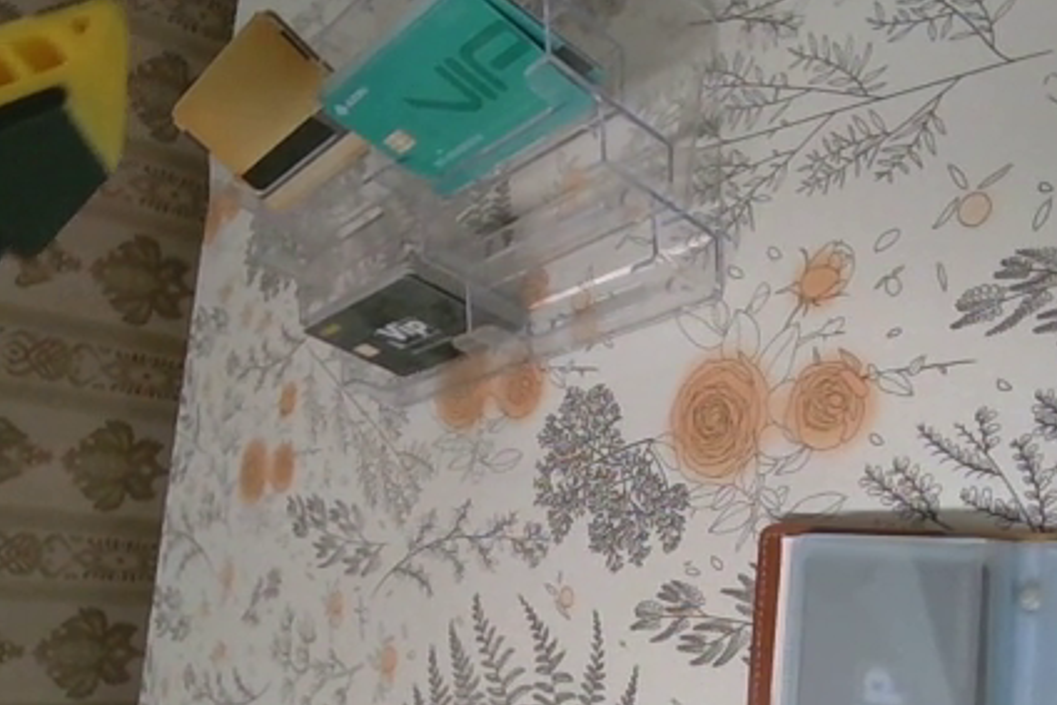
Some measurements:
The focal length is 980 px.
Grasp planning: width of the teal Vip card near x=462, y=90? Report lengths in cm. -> 5.5 cm
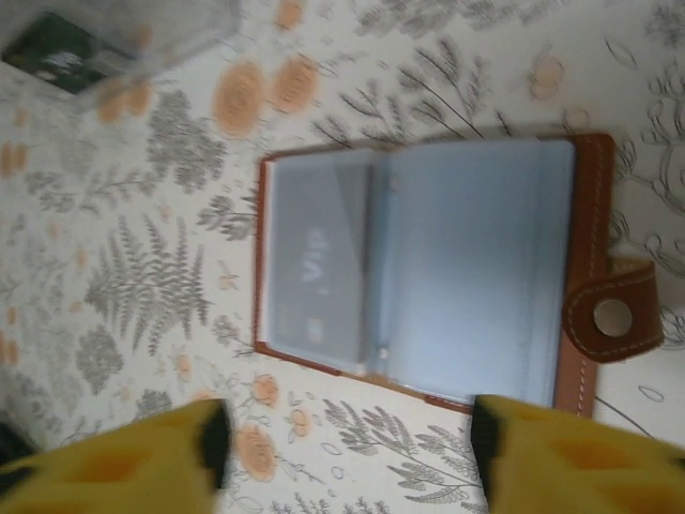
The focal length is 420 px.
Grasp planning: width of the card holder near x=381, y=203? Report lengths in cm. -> 10.3 cm
